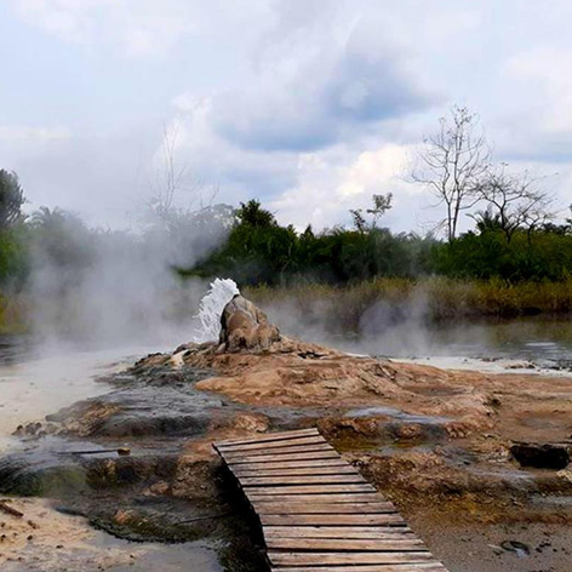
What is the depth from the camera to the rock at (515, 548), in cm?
460.5
